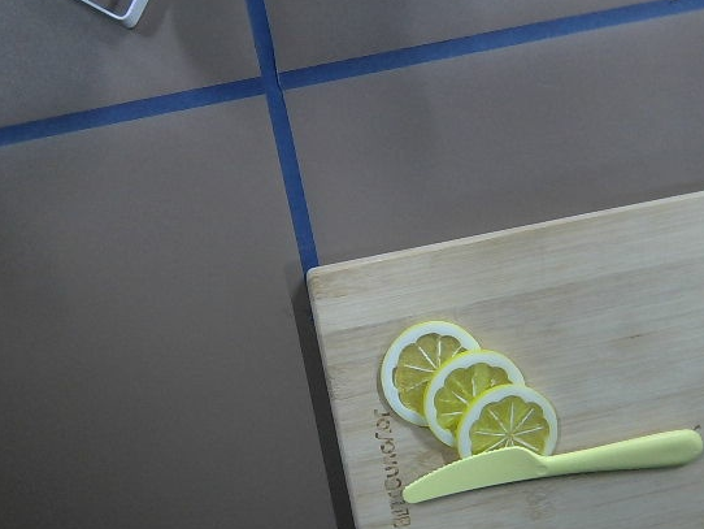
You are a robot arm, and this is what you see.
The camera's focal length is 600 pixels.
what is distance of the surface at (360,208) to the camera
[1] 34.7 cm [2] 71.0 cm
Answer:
[1] 34.7 cm
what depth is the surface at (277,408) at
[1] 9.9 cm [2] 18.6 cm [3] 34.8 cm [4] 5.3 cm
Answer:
[3] 34.8 cm
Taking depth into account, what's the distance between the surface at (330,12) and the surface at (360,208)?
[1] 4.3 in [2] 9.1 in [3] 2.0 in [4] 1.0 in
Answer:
[1] 4.3 in
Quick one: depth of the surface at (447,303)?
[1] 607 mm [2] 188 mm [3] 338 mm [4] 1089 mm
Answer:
[3] 338 mm
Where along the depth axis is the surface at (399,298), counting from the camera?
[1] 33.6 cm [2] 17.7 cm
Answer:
[1] 33.6 cm
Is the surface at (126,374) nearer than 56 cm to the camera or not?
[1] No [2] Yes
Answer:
[2] Yes
